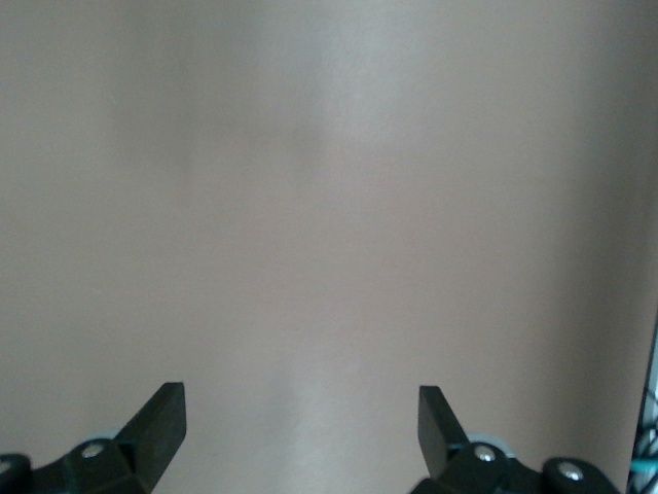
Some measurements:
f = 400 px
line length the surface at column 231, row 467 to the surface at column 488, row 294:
27.8 cm.
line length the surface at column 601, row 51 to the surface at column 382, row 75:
21.1 cm.
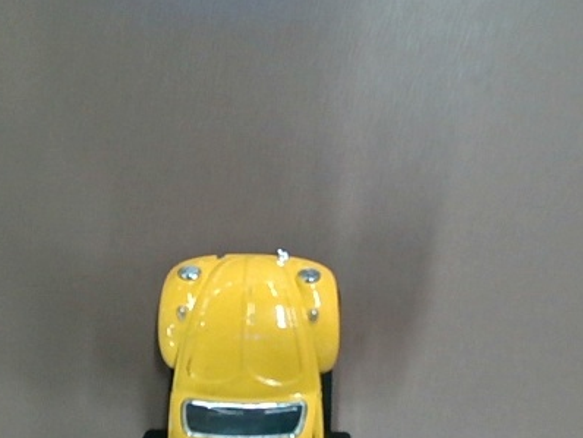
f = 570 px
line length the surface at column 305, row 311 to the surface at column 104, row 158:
6.9 cm.
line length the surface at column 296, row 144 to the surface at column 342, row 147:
1.3 cm.
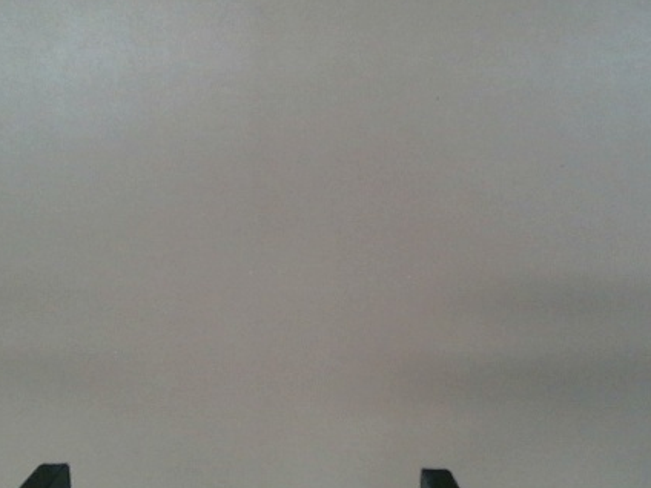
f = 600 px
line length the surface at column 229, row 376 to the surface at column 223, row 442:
7.7 cm.
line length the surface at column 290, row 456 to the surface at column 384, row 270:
22.6 cm.
